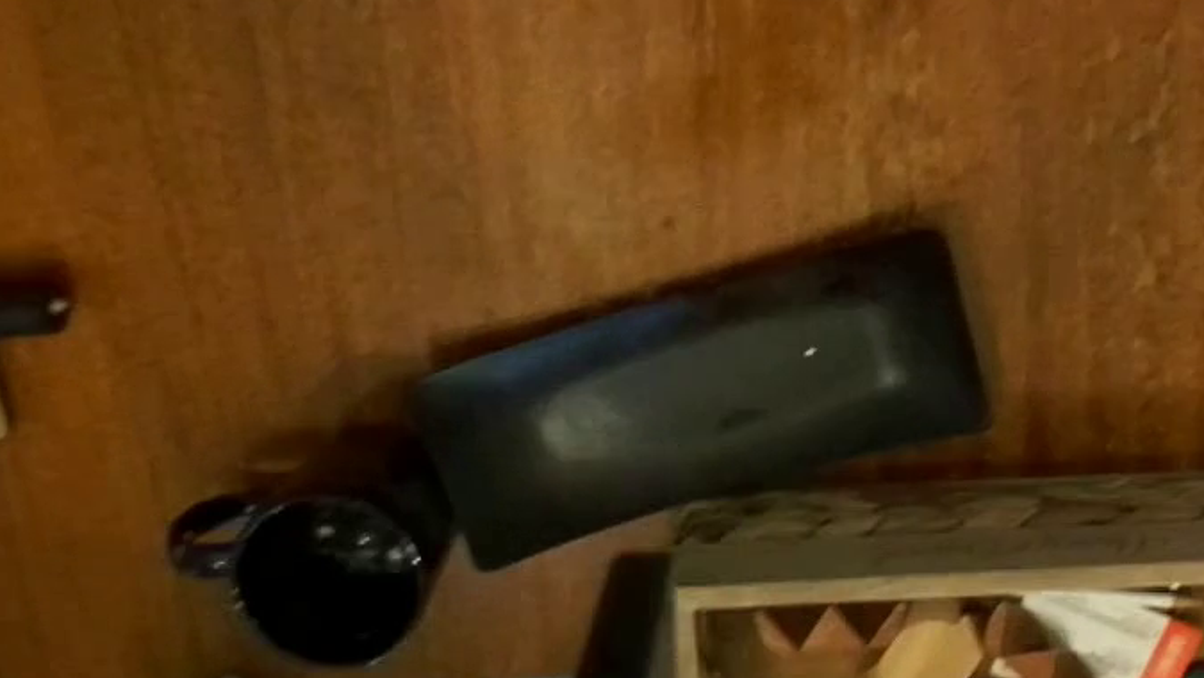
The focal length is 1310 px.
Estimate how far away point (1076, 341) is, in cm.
63.1
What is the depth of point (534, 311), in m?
0.616
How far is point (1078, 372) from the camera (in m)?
0.636
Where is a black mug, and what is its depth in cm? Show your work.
Position in the image: (323, 559)
Opposite edges: (307, 495), (307, 661)
Size in pixels = 661 - 495 = 166 px
True size ~ 7.2 cm
Depth = focal length * true size / size in pixels = 1310 * 7.2 / 166 = 56.8 cm
